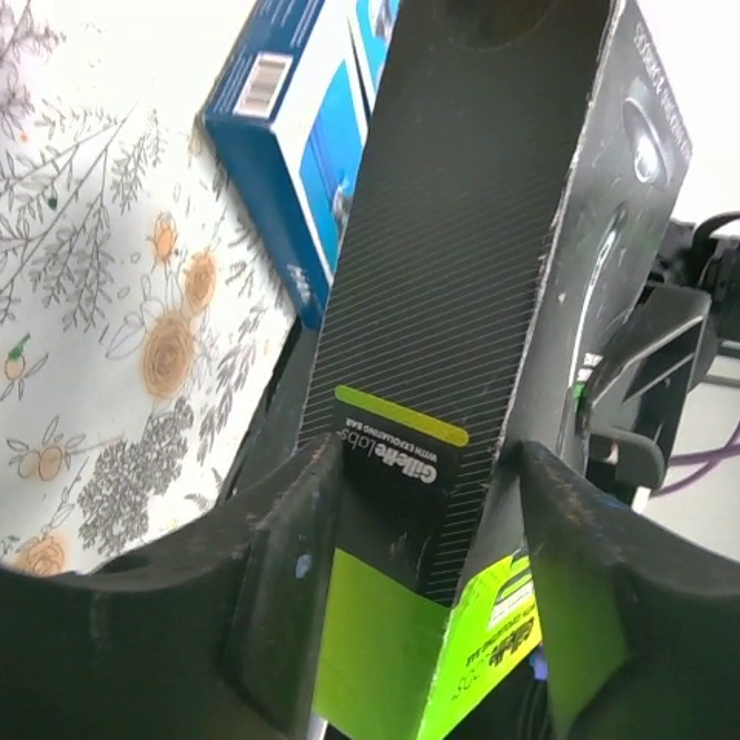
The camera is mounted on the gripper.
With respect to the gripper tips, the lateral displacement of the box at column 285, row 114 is 2.8 inches to the left.
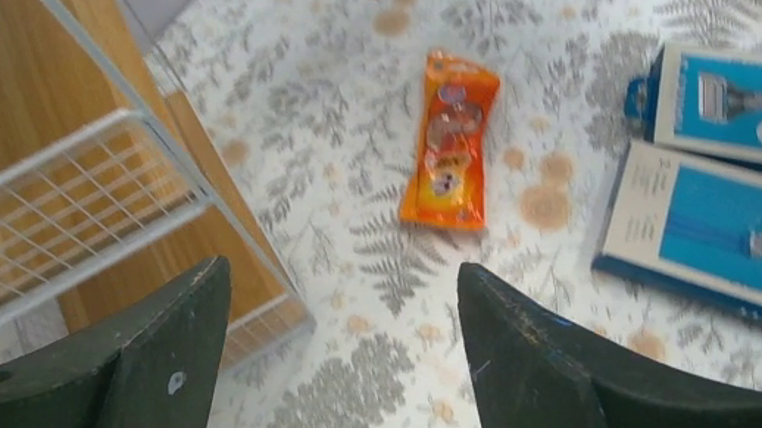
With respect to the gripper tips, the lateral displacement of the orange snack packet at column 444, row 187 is 3.3 inches to the right.
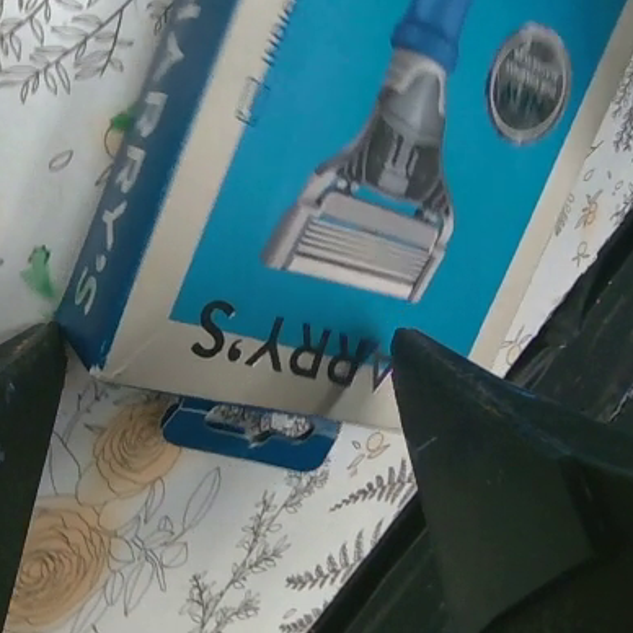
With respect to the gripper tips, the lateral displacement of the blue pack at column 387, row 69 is 1.4 inches to the right.
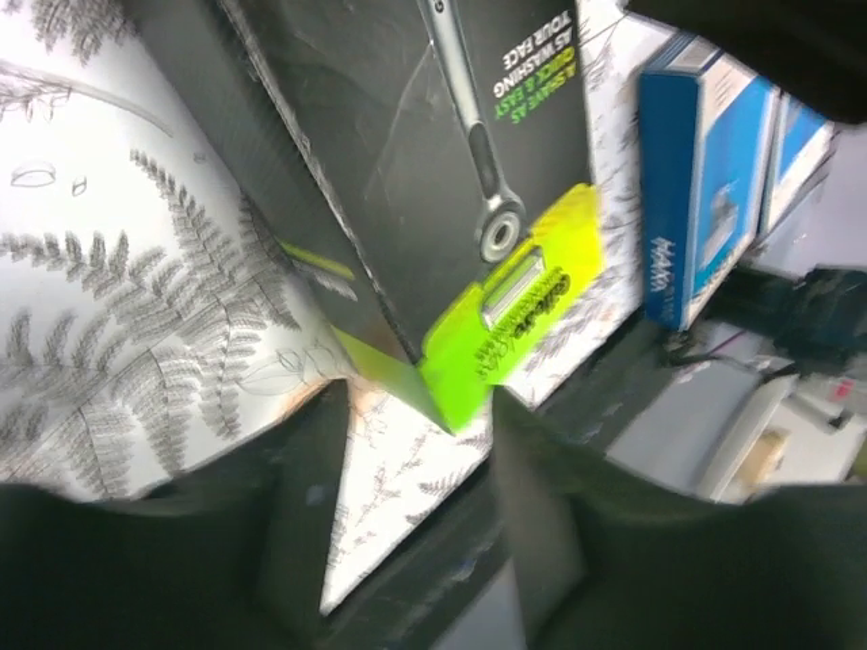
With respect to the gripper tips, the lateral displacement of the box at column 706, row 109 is 5.8 inches to the right.
